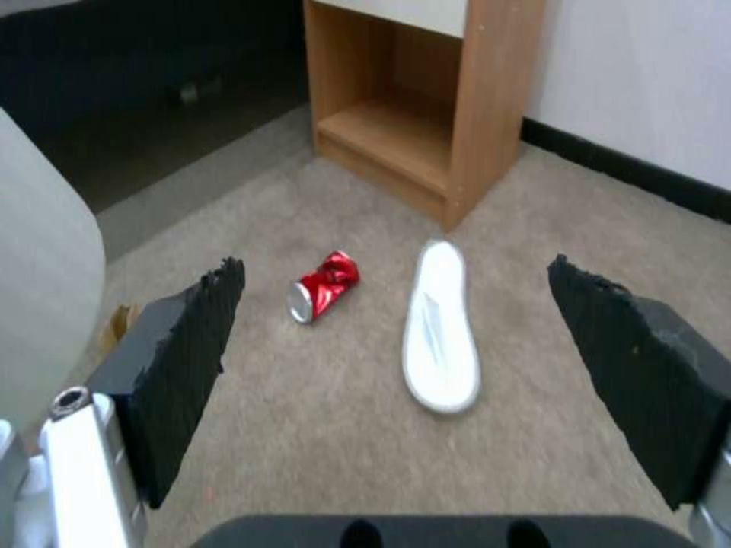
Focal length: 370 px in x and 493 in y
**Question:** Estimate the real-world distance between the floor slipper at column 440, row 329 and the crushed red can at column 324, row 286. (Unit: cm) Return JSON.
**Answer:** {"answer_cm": 19.1}

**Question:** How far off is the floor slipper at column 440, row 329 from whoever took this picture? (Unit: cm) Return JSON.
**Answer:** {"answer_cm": 54.0}

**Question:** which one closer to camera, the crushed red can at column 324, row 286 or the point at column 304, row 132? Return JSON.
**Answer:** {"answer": "crushed red can at column 324, row 286"}

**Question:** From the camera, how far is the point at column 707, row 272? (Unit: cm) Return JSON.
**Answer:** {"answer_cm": 65.5}

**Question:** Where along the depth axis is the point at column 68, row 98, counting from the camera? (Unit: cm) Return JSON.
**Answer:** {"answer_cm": 60.4}

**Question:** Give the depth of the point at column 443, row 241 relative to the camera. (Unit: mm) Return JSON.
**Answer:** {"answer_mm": 662}

